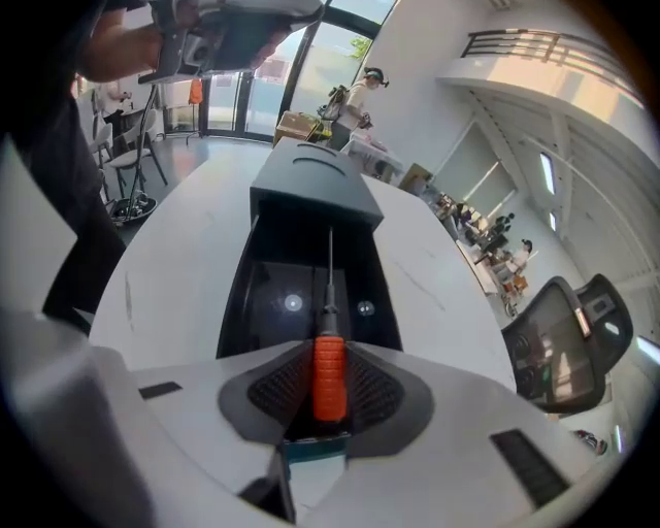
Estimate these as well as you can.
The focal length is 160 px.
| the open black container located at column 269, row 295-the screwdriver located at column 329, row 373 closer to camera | The screwdriver. |
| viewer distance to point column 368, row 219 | 18.2cm. |
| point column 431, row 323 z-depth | 21.5cm. |
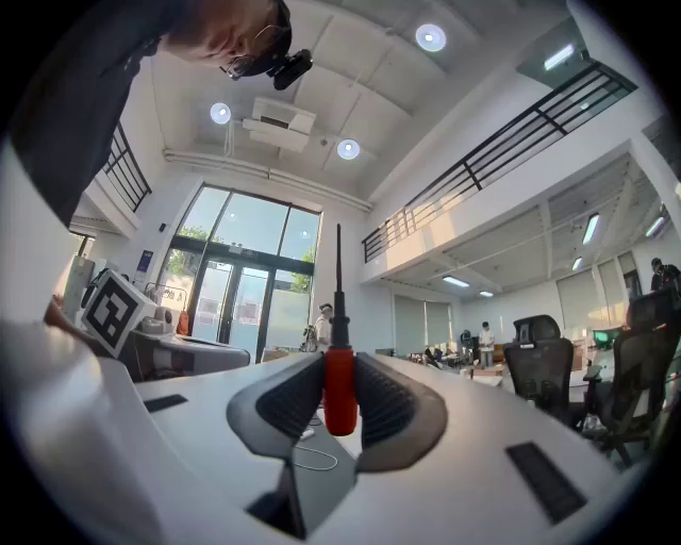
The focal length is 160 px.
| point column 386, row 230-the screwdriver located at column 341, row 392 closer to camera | The screwdriver located at column 341, row 392. |
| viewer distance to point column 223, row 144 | 316.4cm. |
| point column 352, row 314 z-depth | 386.3cm. |
